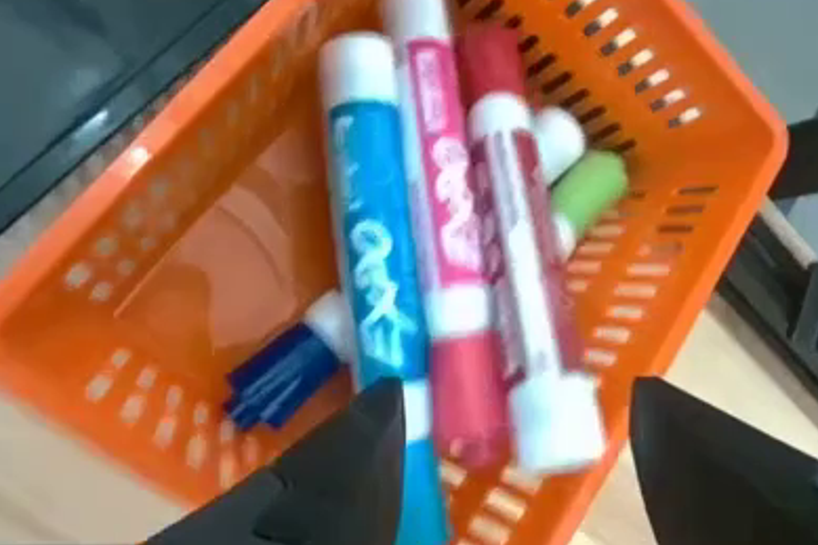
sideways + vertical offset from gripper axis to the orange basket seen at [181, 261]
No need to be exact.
8 cm to the left and 0 cm up
